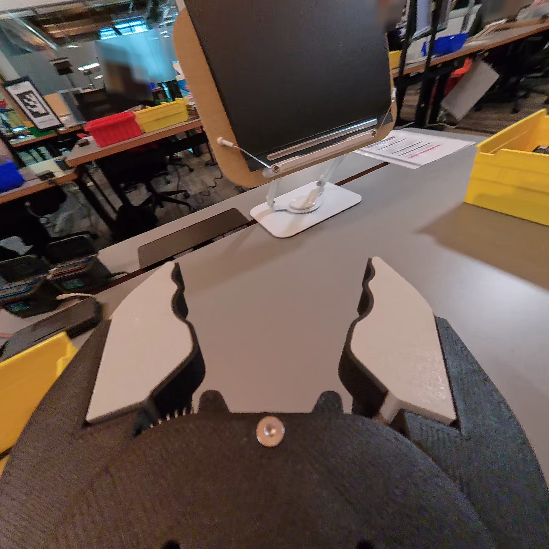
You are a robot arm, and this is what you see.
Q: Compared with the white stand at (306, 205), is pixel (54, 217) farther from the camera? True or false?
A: true
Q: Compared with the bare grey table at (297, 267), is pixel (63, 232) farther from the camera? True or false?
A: true
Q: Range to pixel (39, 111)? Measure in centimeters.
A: It's 172.7 centimeters away.
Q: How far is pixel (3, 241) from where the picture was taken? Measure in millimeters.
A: Roughly 2021 millimeters.
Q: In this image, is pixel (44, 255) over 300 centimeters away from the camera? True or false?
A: false
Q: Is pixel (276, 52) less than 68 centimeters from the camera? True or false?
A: true
